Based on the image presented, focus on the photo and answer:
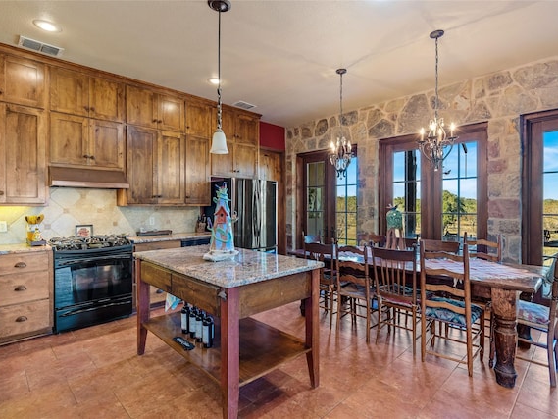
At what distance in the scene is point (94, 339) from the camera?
10.1 ft

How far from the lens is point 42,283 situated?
3.10 metres

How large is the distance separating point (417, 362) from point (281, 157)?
4.42 meters

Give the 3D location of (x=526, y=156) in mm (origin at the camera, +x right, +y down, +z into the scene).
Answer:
(2804, -600, 3470)

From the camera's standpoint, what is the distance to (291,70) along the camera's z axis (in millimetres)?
3548

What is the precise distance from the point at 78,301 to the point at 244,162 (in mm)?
2945

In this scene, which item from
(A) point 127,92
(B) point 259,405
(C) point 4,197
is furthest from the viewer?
(A) point 127,92

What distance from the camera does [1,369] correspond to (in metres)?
2.51

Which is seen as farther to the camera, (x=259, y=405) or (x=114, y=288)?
(x=114, y=288)

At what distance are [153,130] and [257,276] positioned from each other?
3107 mm

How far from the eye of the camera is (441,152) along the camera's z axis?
288 centimetres

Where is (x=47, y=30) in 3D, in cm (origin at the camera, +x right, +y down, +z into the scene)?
(-204, -158, 281)

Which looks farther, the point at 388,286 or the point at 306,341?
the point at 388,286

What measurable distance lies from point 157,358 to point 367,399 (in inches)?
67.7

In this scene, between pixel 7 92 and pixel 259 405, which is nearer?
pixel 259 405

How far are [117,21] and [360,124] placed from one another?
11.4 ft

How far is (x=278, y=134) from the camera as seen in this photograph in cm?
598

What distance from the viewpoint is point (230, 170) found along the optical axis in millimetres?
4934

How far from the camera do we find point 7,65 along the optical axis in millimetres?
3122

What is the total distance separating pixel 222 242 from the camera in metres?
2.31

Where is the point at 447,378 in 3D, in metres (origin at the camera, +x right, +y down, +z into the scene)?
(1.25, 1.24, 2.27)

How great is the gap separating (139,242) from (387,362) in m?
2.91

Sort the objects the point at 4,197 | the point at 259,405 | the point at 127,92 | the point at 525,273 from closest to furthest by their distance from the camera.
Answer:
1. the point at 259,405
2. the point at 525,273
3. the point at 4,197
4. the point at 127,92
